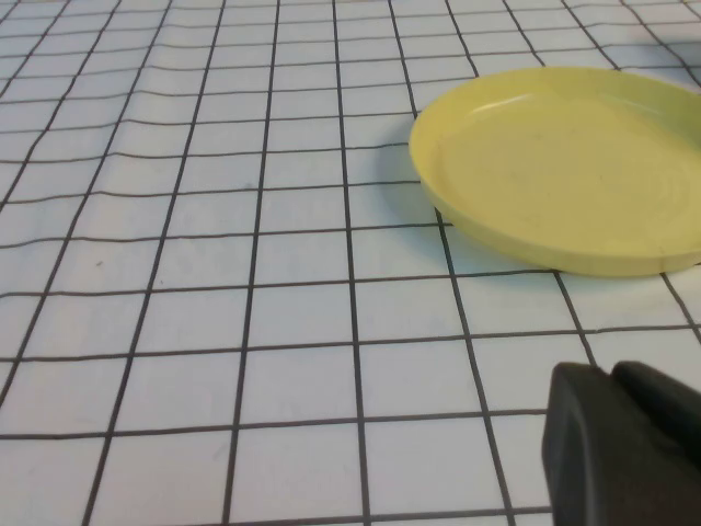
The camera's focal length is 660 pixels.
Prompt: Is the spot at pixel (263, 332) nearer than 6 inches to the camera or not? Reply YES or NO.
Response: NO

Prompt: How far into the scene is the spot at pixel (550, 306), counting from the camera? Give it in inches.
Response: 11.6

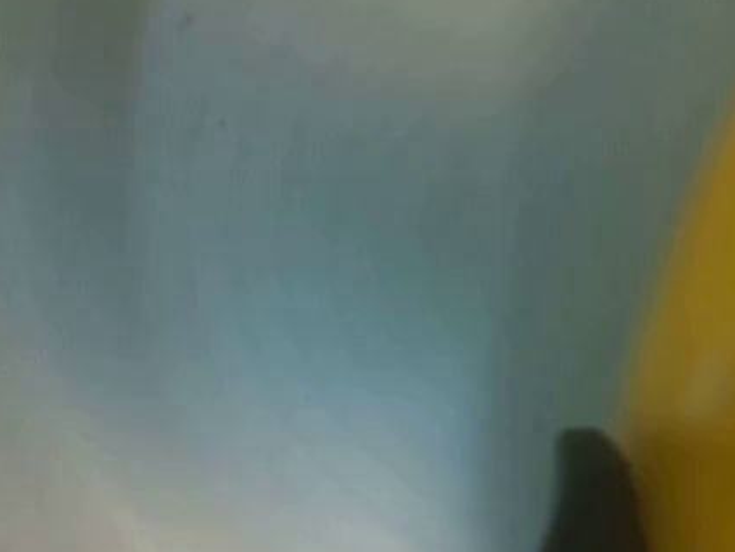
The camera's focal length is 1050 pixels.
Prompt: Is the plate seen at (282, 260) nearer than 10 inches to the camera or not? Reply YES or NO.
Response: YES

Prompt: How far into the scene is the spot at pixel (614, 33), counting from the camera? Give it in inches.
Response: 5.7

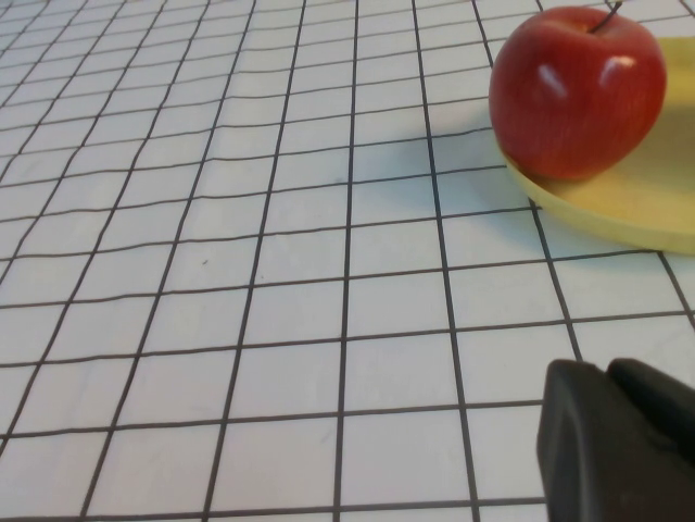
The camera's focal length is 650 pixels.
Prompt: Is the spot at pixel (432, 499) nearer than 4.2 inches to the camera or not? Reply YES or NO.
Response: NO

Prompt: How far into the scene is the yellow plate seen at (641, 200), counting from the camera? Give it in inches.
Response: 12.7

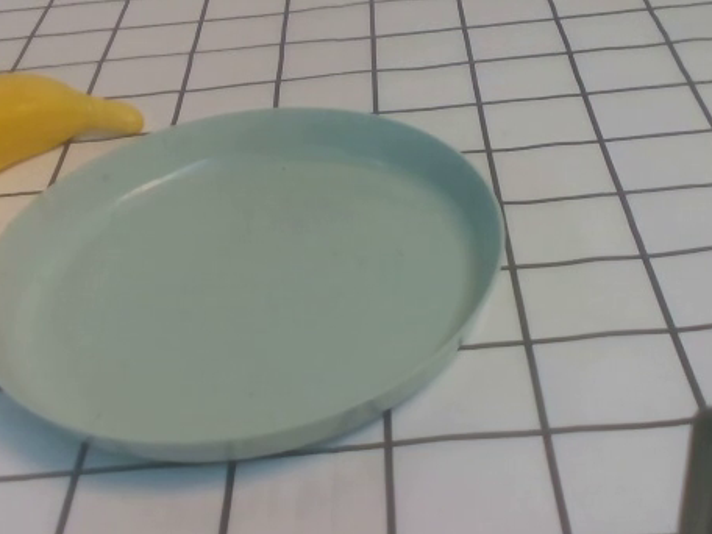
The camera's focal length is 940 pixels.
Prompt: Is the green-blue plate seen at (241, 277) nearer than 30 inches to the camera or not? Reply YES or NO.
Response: YES

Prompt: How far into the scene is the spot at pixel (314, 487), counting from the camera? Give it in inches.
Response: 11.2

